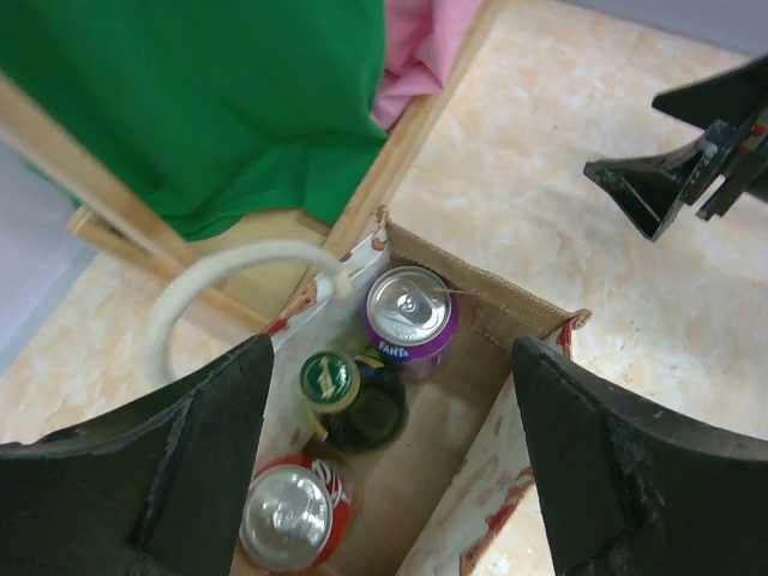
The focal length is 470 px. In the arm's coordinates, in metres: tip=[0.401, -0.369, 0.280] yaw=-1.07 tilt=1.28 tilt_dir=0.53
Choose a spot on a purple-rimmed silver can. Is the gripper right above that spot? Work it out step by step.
Purple-rimmed silver can: pixel (412, 311)
Where the gripper would land: (432, 434)
Error right in the image: about -0.006 m
Error up in the image: about 0.064 m
Image right, in the arm's axes = (cos(yaw), sin(yaw)) = (cos(-1.07), sin(-1.07)) = (0.480, -0.877)
Image up, in the arm's axes = (-sin(yaw), cos(yaw)) = (0.877, 0.480)
Move = error right * image right + error up * image up = -0.006 * (0.480, -0.877) + 0.064 * (0.877, 0.480) = (0.053, 0.036) m
Target = tip + move = (0.401, -0.369) + (0.053, 0.036) = (0.454, -0.333) m
Distance to move = sqrt(0.053^2 + 0.036^2) = 0.064 m
Lined up (within 0.02 m)? 0.064 >= 0.02, so no
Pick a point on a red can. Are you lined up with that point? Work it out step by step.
Red can: pixel (300, 513)
Where the gripper would land: (432, 434)
Error right in the image: about -0.070 m
Error up in the image: about -0.054 m
Image right, in the arm's axes = (cos(yaw), sin(yaw)) = (cos(-1.07), sin(-1.07)) = (0.480, -0.877)
Image up, in the arm's axes = (-sin(yaw), cos(yaw)) = (0.877, 0.480)
Move = error right * image right + error up * image up = -0.070 * (0.480, -0.877) + (-0.054) * (0.877, 0.480) = (-0.081, 0.035) m
Target = tip + move = (0.401, -0.369) + (-0.081, 0.035) = (0.320, -0.334) m
Distance to move = sqrt((-0.081)^2 + 0.035^2) = 0.088 m
Lined up (within 0.02 m)? 0.088 >= 0.02, so no
